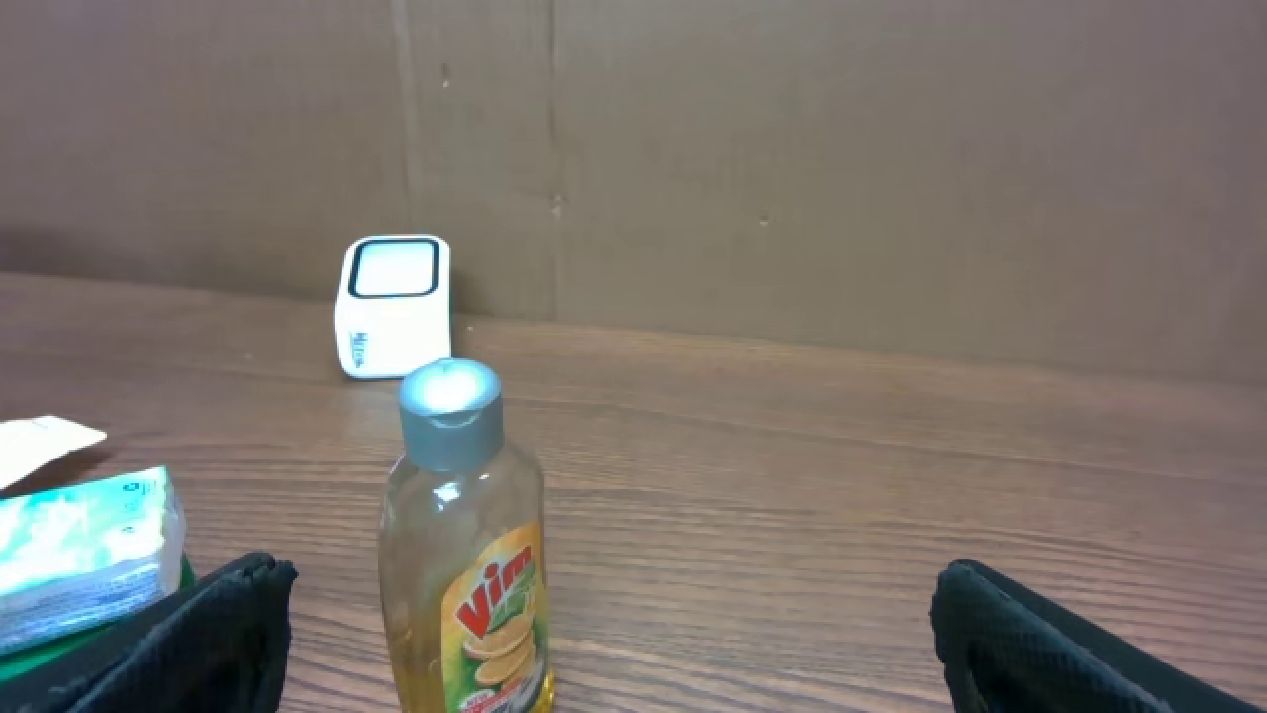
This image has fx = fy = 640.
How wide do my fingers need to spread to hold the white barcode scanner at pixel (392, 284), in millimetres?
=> ~88 mm.
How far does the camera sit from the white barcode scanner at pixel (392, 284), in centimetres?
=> ~53.5 cm.
